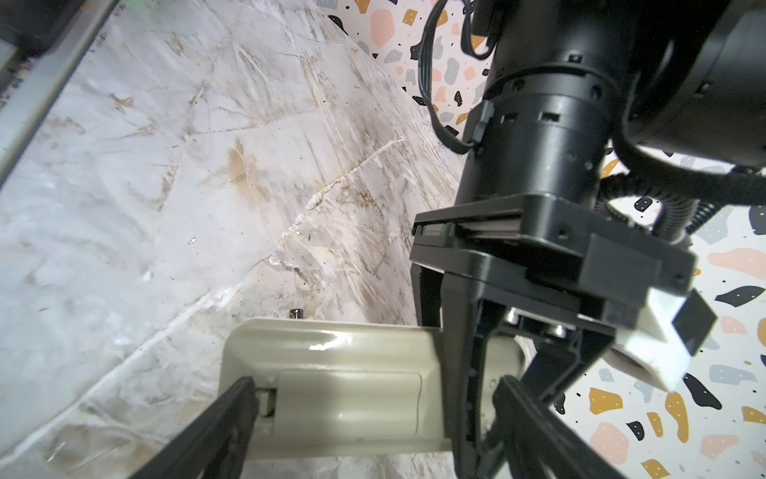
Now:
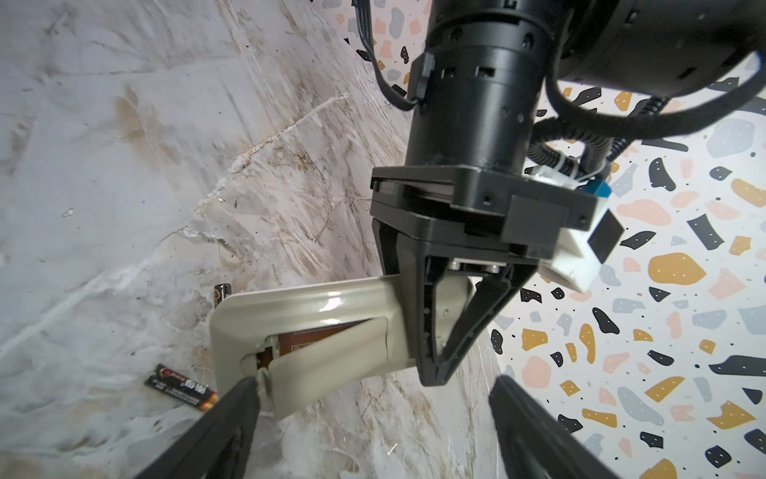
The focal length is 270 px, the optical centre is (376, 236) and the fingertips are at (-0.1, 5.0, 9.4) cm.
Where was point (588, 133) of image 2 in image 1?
[667, 192]
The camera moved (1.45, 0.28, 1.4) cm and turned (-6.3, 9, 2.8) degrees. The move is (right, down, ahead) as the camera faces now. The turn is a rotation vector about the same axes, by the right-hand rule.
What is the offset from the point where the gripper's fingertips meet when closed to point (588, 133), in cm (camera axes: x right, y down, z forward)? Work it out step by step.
In image 1: (667, 192)
Lens distortion: small, but non-square pixels can throw off triangulation
Depth ≈ 11.6 cm
Right of the camera ≈ 9.1 cm
Down from the camera ≈ -4.2 cm
Offset = (right, down, depth) - fingertips = (9.1, -4.2, 11.6) - (-0.1, 5.0, 9.4) = (9.2, -9.2, 2.2) cm
Between the fingers? no
